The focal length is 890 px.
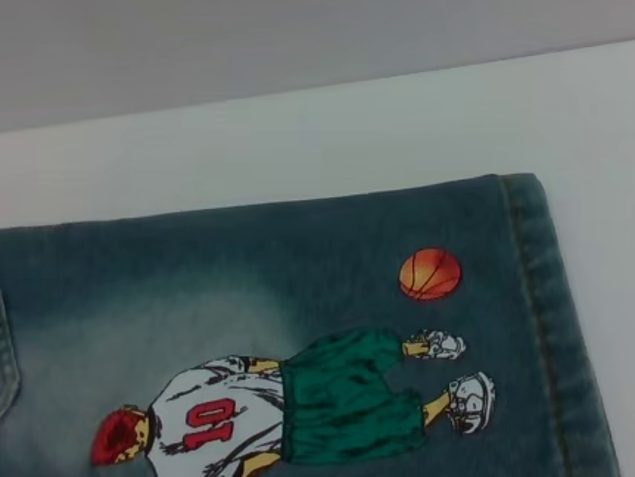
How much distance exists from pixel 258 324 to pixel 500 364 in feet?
0.367

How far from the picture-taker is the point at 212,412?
1.244ft

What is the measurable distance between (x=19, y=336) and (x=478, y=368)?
0.725 feet

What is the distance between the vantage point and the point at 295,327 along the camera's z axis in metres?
0.397

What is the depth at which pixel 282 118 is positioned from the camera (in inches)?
19.61

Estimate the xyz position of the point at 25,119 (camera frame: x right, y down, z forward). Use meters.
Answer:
(-0.171, -0.070, 0.541)

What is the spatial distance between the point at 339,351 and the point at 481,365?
62mm

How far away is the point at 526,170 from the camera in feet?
1.398

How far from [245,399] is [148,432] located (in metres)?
0.042

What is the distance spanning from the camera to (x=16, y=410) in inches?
16.14

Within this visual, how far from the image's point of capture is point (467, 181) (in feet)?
1.394

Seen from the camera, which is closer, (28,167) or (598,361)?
(598,361)

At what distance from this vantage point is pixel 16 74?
507 mm

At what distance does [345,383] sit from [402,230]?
0.274ft

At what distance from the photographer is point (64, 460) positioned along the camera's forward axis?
38.4cm

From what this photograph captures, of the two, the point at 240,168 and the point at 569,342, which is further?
the point at 240,168

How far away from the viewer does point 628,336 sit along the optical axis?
350mm

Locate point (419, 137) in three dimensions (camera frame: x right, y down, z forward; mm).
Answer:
(53, -53, 460)

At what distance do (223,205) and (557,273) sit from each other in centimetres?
17.9

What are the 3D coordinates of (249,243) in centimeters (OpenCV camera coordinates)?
(-3.3, 0.2, 43.8)

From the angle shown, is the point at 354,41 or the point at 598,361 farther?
the point at 354,41
